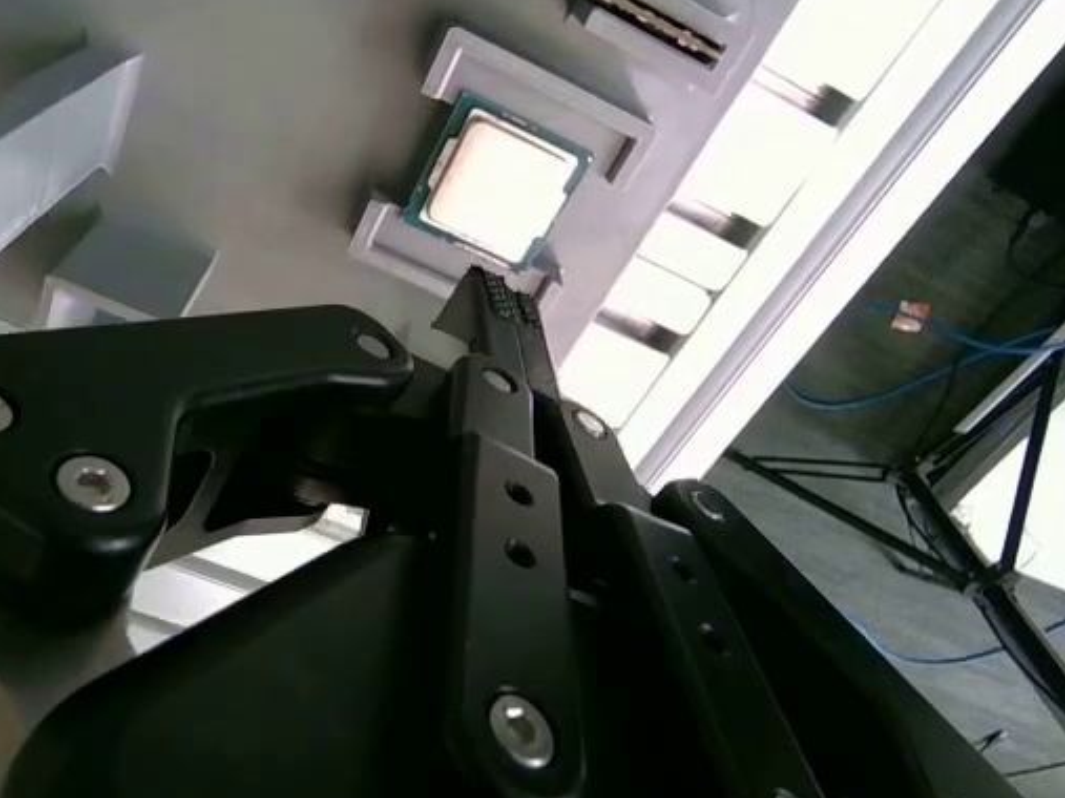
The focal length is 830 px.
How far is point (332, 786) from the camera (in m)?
0.061
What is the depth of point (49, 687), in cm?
6.6
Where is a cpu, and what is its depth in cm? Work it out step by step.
Pixel: (494, 185)
Edges: (434, 154), (558, 216)
Apparent size = √((558 − 434)² + (216 − 154)²) = 139 px
Real size ≈ 3.6 cm
Distance from the camera = focal length × real size / apparent size = 830 × 3.6 / 139 = 21.5 cm
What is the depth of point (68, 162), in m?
0.194
